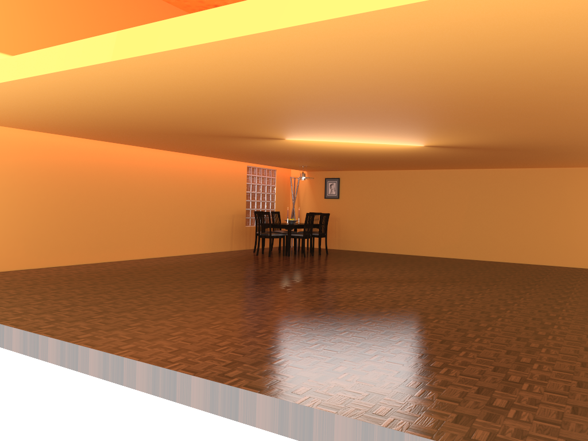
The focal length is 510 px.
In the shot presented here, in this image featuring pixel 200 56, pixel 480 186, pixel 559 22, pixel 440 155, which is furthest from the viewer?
pixel 480 186

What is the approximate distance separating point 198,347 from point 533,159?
6325 millimetres

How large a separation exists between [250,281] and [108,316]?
2.30m

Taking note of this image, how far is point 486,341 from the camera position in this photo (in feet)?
11.6

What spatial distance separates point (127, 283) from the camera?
5587 mm

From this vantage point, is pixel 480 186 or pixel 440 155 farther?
pixel 480 186

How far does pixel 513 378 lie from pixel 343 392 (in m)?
0.99

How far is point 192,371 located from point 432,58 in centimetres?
212

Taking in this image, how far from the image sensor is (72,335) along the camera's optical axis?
3389mm

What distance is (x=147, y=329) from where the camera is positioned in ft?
11.8

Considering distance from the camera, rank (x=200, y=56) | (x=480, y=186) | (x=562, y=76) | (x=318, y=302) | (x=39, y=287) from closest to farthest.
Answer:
(x=200, y=56) → (x=562, y=76) → (x=318, y=302) → (x=39, y=287) → (x=480, y=186)

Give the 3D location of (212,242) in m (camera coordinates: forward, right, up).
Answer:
(9.53, -1.53, -0.41)

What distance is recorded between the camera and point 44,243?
671cm

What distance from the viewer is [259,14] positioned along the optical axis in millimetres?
2412

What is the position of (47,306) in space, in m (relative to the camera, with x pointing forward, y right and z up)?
(4.28, -2.07, -0.72)

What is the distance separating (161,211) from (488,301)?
5395 millimetres

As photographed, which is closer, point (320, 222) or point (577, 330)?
point (577, 330)

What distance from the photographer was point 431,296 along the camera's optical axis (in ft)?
17.6

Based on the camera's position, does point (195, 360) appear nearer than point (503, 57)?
No

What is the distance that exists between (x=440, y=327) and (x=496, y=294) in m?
1.98

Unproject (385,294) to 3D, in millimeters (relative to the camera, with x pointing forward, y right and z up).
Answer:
(5362, 964, -783)

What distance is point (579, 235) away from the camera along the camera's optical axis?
28.6 feet

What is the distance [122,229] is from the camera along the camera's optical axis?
776cm
